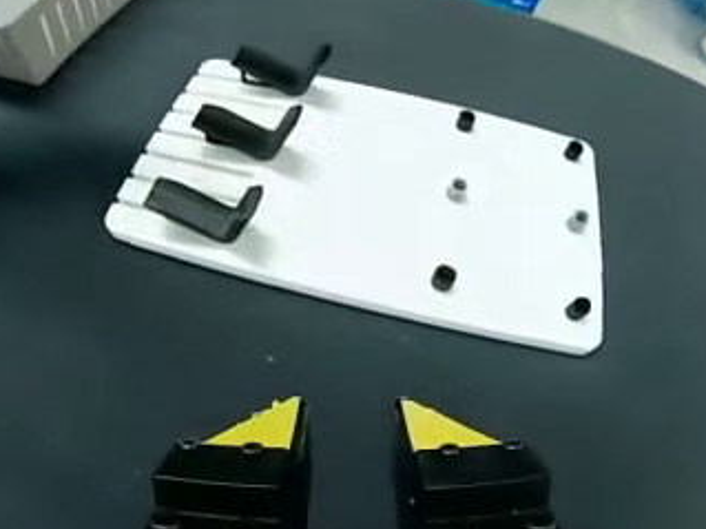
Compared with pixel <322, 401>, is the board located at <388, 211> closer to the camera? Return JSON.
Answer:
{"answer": false}
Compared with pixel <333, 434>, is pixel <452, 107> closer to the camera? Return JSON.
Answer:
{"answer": false}
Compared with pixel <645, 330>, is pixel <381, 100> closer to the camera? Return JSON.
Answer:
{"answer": false}
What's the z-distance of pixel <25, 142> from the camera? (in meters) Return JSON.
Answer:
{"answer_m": 0.289}
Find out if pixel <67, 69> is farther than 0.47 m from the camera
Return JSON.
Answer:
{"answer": false}
